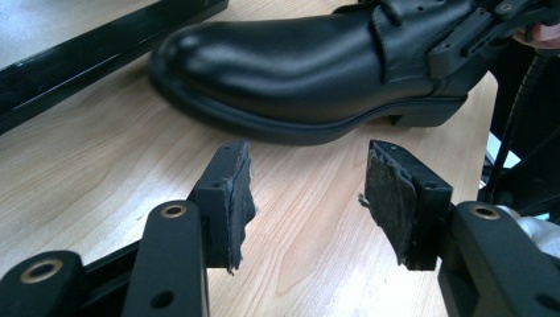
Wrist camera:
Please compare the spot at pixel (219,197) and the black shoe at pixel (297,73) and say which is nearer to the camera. the spot at pixel (219,197)
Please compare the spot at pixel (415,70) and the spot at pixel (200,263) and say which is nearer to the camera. the spot at pixel (200,263)
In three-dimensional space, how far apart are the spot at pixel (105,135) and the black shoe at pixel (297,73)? about 12.9cm
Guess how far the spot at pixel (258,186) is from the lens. about 20.8cm
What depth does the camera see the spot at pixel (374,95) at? about 19.0cm
